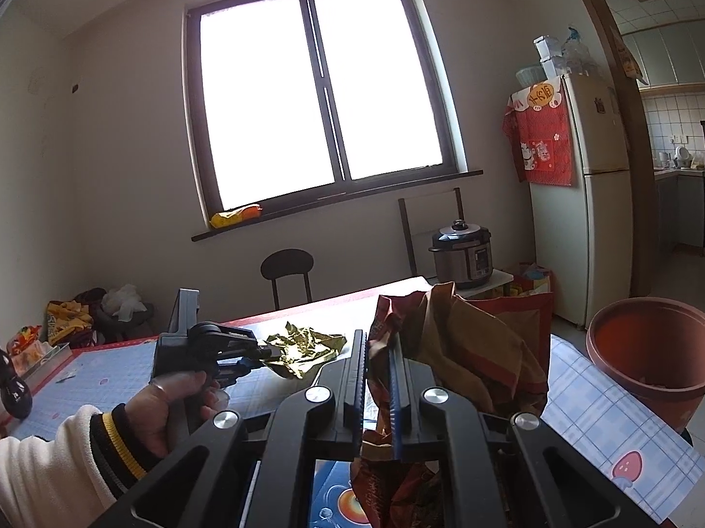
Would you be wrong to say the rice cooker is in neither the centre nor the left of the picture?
no
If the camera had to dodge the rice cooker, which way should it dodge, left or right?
left
